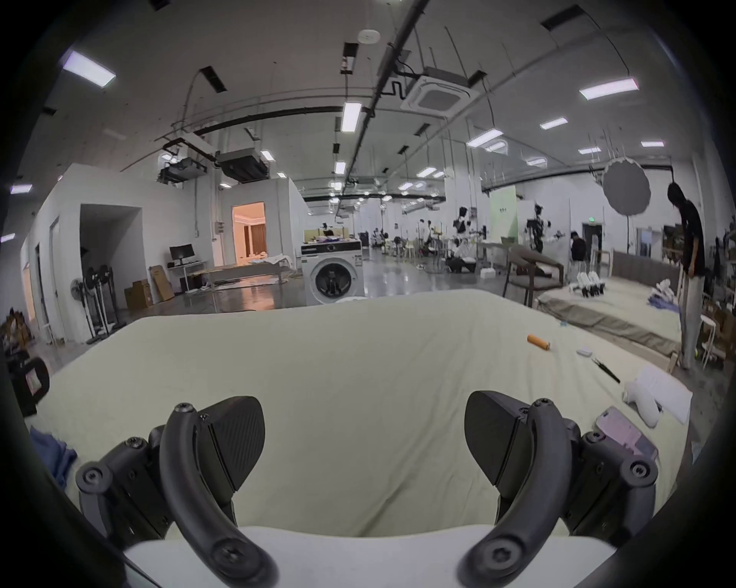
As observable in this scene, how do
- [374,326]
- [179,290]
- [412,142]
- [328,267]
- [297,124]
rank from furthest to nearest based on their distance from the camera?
1. [412,142]
2. [297,124]
3. [179,290]
4. [328,267]
5. [374,326]

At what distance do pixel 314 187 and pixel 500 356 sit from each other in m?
9.503

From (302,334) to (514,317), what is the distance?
752mm

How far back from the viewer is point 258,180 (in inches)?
233.80

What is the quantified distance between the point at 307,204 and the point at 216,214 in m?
3.582

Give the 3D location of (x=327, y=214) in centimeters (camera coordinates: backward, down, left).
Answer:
(-795.1, -310.4, 156.5)

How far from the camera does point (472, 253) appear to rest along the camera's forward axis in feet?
17.521

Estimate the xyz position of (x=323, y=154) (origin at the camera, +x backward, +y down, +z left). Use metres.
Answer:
(-7.904, -5.956, 1.902)

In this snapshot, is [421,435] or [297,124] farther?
[297,124]

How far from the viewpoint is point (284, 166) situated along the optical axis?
7.781 m

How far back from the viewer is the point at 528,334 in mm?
546

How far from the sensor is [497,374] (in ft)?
1.298

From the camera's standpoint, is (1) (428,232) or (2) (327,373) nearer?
(2) (327,373)

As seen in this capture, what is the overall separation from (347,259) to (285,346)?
1562mm

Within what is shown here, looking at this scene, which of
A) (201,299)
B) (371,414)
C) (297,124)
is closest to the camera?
(371,414)

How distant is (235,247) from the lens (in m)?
6.166

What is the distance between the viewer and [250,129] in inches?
213.93

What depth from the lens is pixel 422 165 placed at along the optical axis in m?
7.931

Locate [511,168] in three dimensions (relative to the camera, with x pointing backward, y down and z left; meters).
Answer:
(-8.079, -6.248, -7.107)

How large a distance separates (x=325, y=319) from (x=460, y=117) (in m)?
6.686

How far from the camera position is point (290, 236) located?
6.509m

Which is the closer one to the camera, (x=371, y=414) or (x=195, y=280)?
(x=371, y=414)

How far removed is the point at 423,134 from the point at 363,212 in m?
4.247
